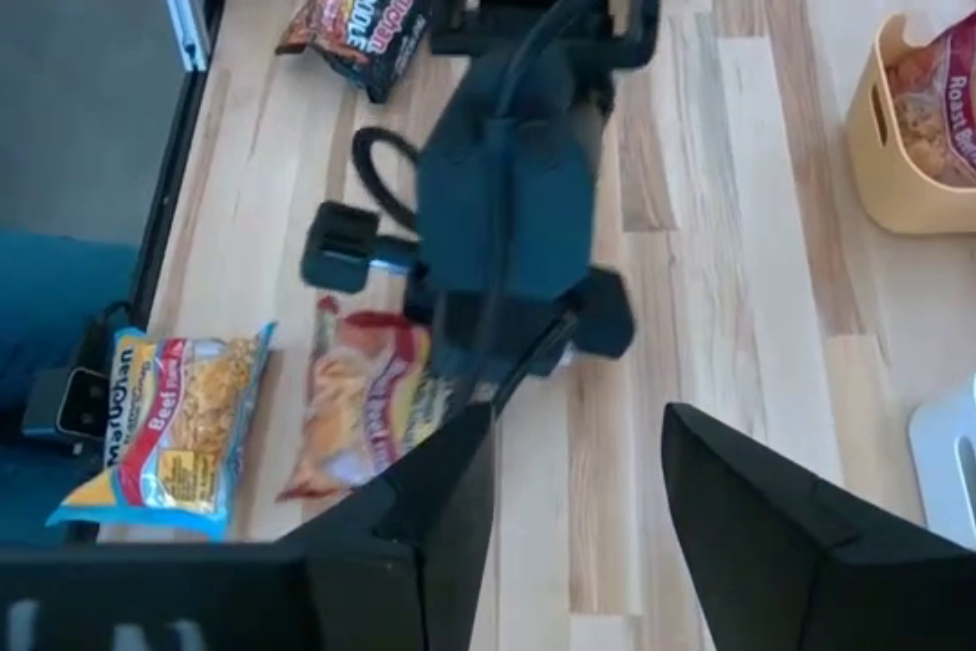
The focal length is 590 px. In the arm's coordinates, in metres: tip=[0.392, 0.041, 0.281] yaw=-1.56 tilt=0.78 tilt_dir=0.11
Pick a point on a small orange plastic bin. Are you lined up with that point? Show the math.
Small orange plastic bin: at (913, 205)
Spot straight below the gripper: (585, 541)
Offset right in the image ~ 0.219 m
Offset up in the image ~ 0.200 m
Image right, in the arm's axes = (cos(yaw), sin(yaw)) = (cos(-1.56), sin(-1.56)) = (0.011, -1.000)
Image up, in the arm's axes = (-sin(yaw), cos(yaw)) = (1.000, 0.011)
Move = offset right * image right + offset up * image up = 0.219 * (0.011, -1.000) + 0.200 * (1.000, 0.011) = (0.202, -0.217) m
Target = tip + move = (0.392, 0.041) + (0.202, -0.217) = (0.594, -0.176) m
Length of the move = sqrt(0.202**2 + (-0.217)**2) = 0.296 m
Lined up (within 0.02 m)? 0.296 >= 0.02, so no
